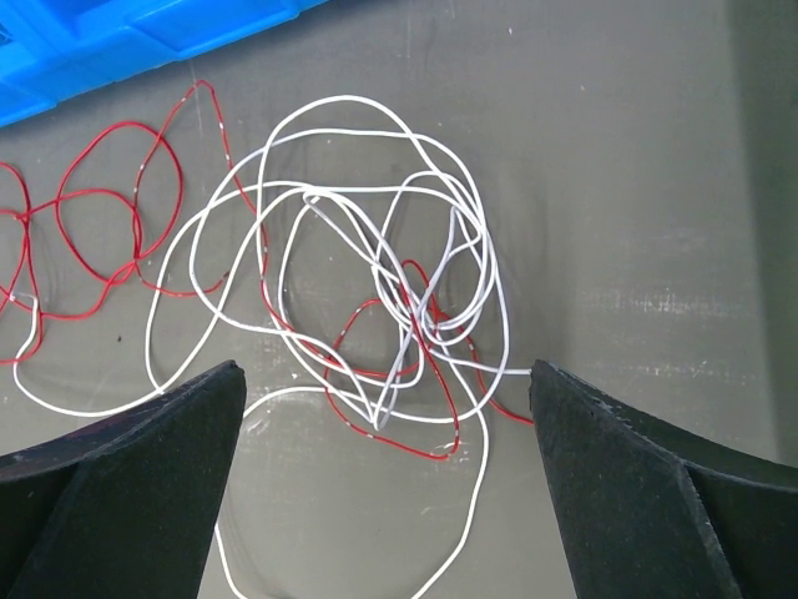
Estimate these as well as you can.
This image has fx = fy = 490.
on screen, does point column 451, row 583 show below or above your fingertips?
below

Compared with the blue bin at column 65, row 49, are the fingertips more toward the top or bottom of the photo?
bottom

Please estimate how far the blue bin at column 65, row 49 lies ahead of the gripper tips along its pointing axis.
around 15.9 cm

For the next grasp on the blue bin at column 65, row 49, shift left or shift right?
left

